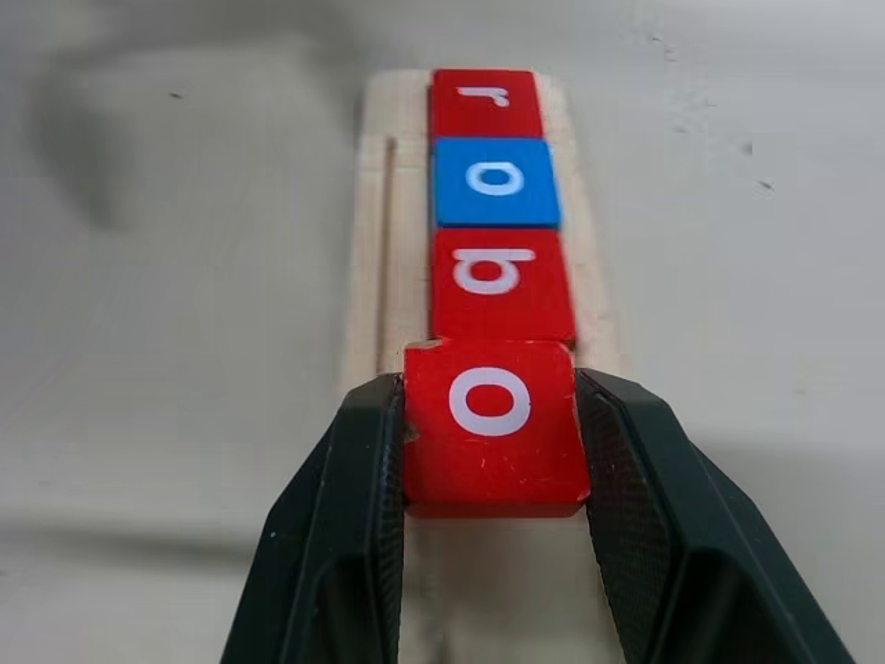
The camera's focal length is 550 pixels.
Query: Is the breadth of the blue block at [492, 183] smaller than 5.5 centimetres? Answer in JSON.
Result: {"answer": true}
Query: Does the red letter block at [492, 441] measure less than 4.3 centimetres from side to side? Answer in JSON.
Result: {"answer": true}
